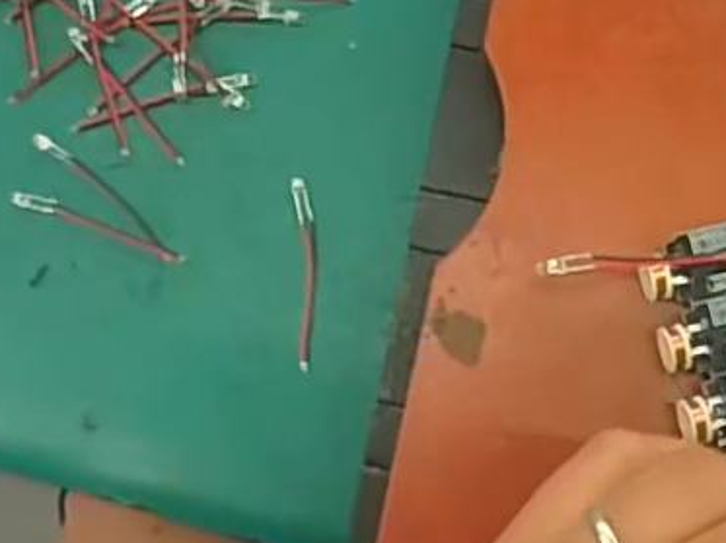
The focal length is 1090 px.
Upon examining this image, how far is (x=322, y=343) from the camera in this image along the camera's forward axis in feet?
0.926

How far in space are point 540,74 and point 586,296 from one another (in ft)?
0.173

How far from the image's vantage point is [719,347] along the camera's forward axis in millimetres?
235

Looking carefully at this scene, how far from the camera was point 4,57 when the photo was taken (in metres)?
0.301

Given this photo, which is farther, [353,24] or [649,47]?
[353,24]

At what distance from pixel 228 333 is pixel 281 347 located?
1.4cm

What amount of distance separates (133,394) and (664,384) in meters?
0.134

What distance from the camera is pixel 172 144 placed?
29.3cm

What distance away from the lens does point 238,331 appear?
285 millimetres

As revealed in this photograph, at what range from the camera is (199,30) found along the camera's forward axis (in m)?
0.295

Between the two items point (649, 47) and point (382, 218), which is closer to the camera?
point (649, 47)

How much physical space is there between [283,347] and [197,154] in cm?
5.7

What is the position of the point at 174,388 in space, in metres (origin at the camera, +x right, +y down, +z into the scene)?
(-0.048, 0.030, 0.286)

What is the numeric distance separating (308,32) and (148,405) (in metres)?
0.107

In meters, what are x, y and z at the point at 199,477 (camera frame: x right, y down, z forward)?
(-0.041, 0.052, 0.281)

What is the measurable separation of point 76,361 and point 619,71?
156mm

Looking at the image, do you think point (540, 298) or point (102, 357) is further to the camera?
point (102, 357)

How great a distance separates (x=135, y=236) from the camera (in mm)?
290

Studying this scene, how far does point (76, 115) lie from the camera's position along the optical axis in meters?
0.297

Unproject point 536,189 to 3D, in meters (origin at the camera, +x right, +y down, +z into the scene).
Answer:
(0.040, -0.019, 0.247)

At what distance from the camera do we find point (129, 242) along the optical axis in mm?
290
